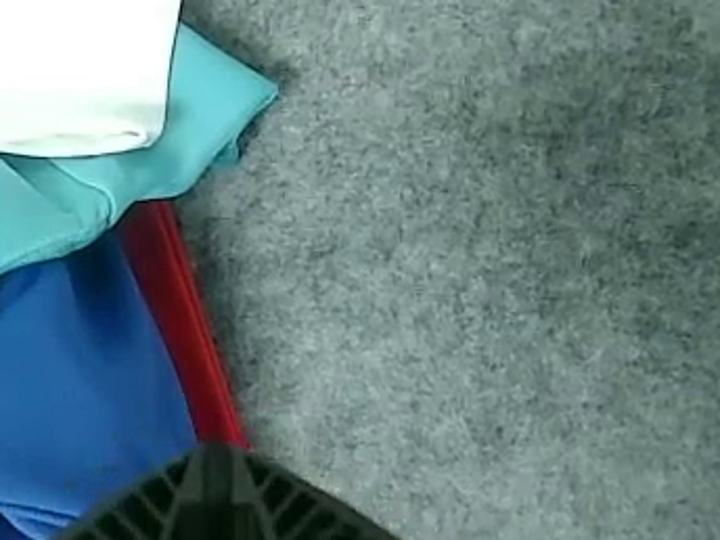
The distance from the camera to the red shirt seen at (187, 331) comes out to 9.8 in.
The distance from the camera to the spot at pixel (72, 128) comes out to 8.7 in.
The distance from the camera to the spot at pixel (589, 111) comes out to 9.9 in.
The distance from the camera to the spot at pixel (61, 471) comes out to 7.3 in.
